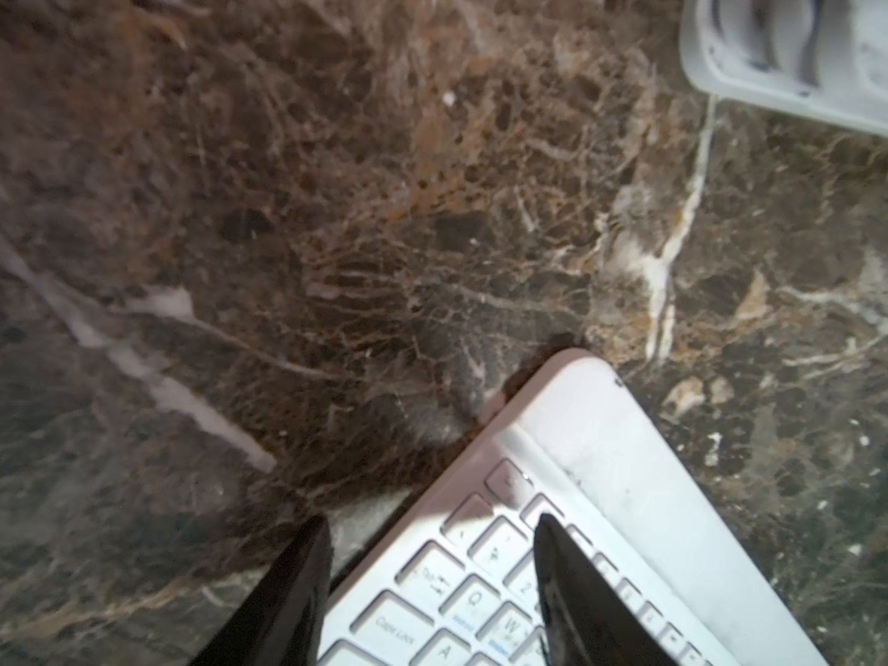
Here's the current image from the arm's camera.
Q1. The white keypad at (510,627), left of the hand or right of it?
A1. right

Q2. Determine the vertical component, in the gripper camera image, of the white keypad at (510,627)'s offset from the gripper's pointing line. (Unit: centimeters)
A2. 4.5 down

